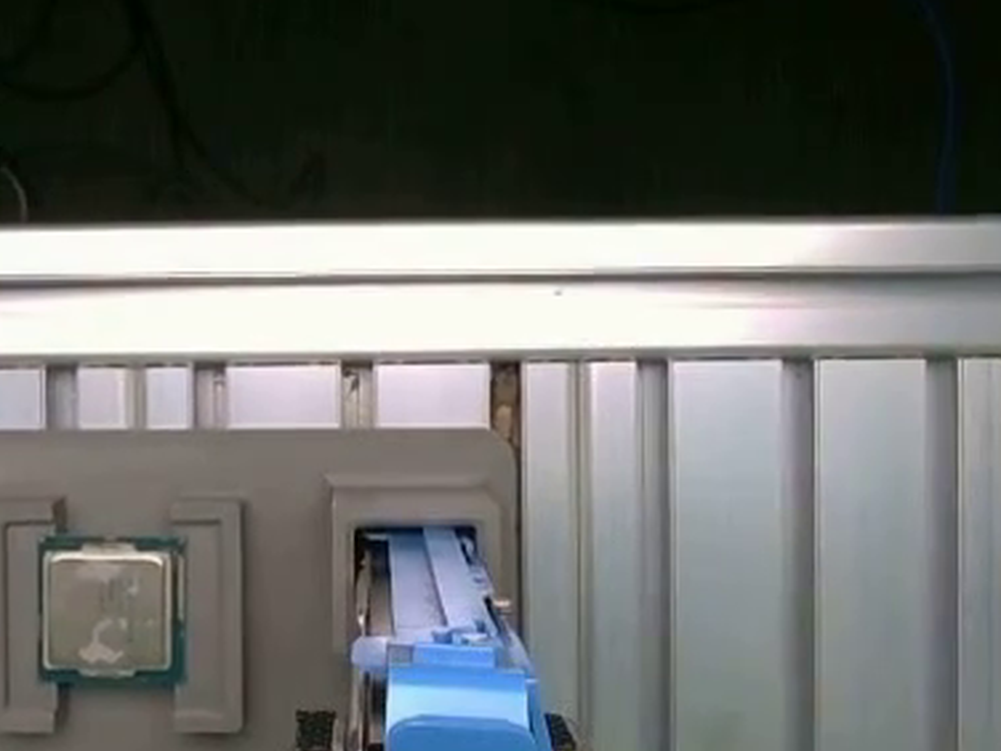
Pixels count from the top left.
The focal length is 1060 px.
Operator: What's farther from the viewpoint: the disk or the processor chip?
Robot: The processor chip sits farther back.
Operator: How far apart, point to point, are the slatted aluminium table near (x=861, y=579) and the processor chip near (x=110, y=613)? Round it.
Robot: Somewhere around 8 inches.
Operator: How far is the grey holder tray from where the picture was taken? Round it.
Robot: Its depth is about 11 inches.
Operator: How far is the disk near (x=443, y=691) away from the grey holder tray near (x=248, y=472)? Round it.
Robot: roughly 6 inches
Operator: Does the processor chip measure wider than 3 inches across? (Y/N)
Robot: N
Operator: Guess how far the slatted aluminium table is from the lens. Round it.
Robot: Roughly 11 inches.
